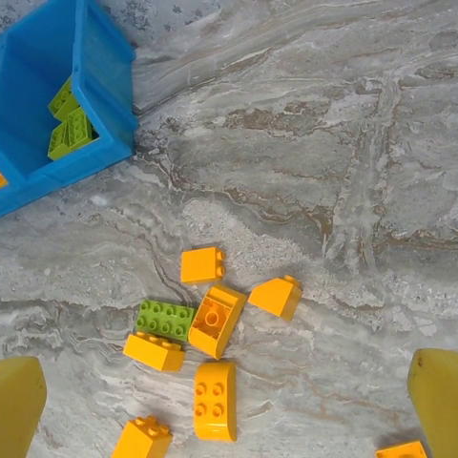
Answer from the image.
Question: If the hand keeps moving straight where it points, how far until the fingertips are level with the orange lego at (216, 377) in inches? Digits only.
Answer: 6.5

